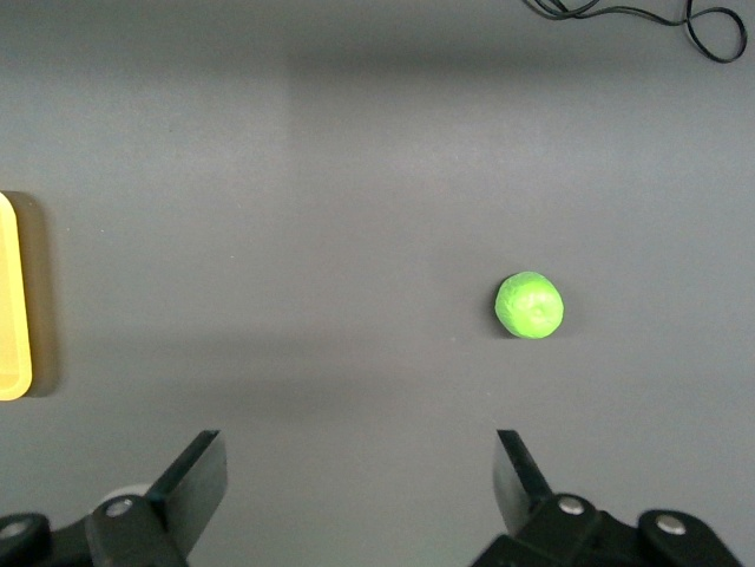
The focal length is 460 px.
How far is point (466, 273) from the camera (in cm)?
55.7
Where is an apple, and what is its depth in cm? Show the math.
Position in the image: (529, 305)
Endpoints: (503, 281), (553, 331)
Apparent size = sqrt((553 - 503)**2 + (331 - 281)**2) = 71 px
Physical size ~ 7.9 cm
Depth = focal length * physical size / apparent size = 460 * 7.9 / 71 = 51.2 cm
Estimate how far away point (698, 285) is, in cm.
55.3
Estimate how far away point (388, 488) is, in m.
0.602
